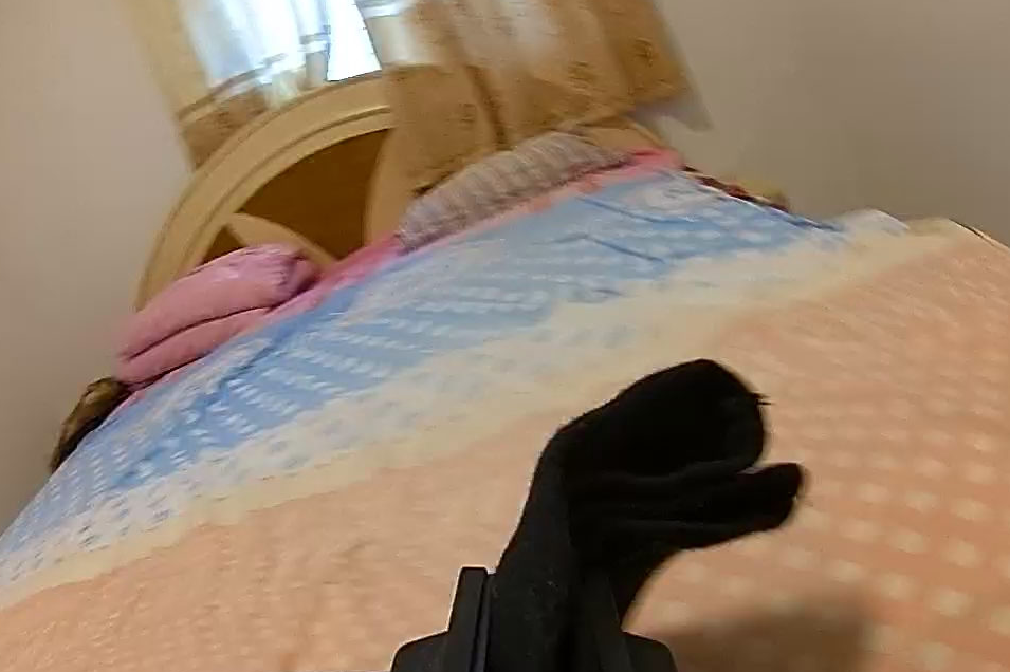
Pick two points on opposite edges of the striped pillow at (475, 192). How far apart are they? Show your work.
Actual span ≈ 57.1 cm
Endpoints: (397, 225), (595, 143)
Apparent span = sqrt((595 - 397)^2 + (225 - 143)^2) = 214 px
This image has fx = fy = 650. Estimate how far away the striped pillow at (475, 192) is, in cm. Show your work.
Distance = focal length * actual span / apparent span = 650 * 57.1 / 214 = 173.4 cm
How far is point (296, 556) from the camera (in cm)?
44.8
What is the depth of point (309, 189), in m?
1.860
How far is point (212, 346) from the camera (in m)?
1.580
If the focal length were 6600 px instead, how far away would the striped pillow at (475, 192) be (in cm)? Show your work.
Distance = focal length * actual span / apparent span = 6600 * 57.1 / 214 = 1761.0 cm
